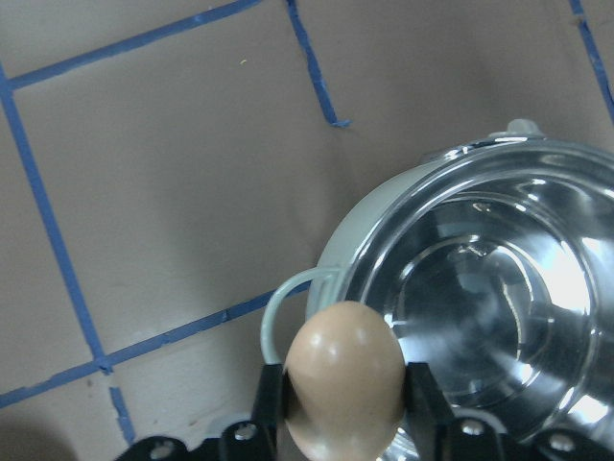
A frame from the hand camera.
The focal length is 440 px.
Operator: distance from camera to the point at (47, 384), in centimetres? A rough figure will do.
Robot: 34 cm
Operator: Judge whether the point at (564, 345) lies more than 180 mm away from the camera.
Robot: Yes
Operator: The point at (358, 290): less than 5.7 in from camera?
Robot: No
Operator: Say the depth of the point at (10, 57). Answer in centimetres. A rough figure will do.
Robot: 34 cm
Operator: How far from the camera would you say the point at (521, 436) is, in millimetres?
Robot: 305 mm
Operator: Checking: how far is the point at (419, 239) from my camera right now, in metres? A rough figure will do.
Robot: 0.32 m
